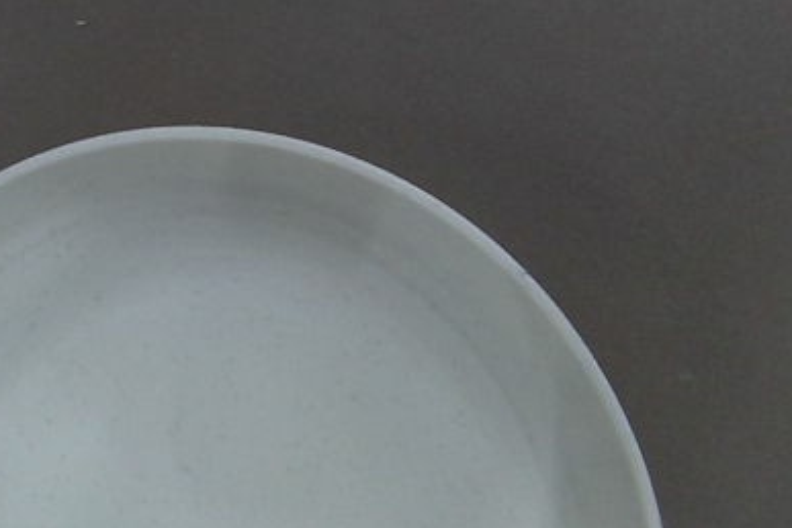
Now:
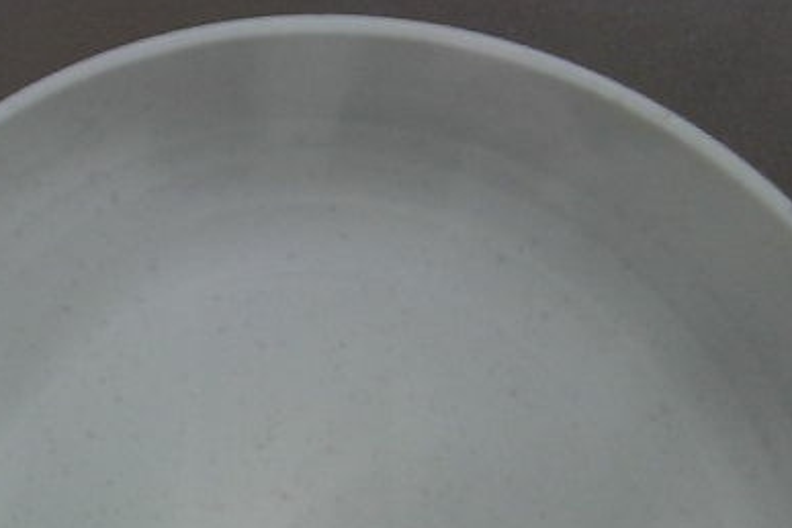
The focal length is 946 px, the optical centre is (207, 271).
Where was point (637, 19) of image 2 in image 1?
[443, 105]
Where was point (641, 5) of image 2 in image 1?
[446, 95]
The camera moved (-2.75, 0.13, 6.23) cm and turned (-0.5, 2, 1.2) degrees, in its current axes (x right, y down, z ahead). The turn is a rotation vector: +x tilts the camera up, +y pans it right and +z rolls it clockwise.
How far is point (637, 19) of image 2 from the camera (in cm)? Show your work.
Same point in image 1: (443, 105)
Lens distortion: small
With the camera's turn undone = (443, 105) rotated by (0.5, -2, -1.2) degrees = (405, 93)
Shift in x = 405 − 637 = -232 px
Pixels from centre = 405 − 207 = 198 px
Depth = (focal length × move right − pixels from centre × move ahead) / shift = (946 × (-2.75) − 198 × 6.23) / (-232) = (-2601.5 − 1233.54) / (-232) = -3835.04 / (-232) = 16.5 cm
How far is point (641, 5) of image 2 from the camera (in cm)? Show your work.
Same point in image 1: (446, 95)
Lens distortion: small
With the camera's turn undone = (446, 95) rotated by (0.5, -2, -1.2) degrees = (408, 83)
Shift in x = 408 − 641 = -233 px
Pixels from centre = 408 − 207 = 201 px
Depth = (focal length × move right − pixels from centre × move ahead) / shift = (946 × (-2.75) − 201 × 6.23) / (-233) = (-2601.5 − 1252.23) / (-233) = -3853.73 / (-233) = 16.5 cm
